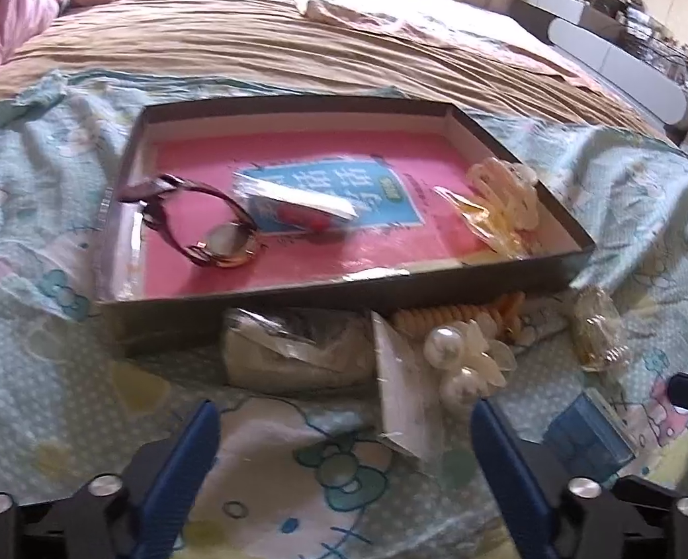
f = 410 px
[request] How far is pixel 661,449 from me, looking through this camera? Round it.
[reply] ~7 inches
[request] Compute the depth of the watch in camera coordinates. Round it.
[reply] ~9 inches
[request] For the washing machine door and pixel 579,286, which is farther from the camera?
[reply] Can't see any washing machine door
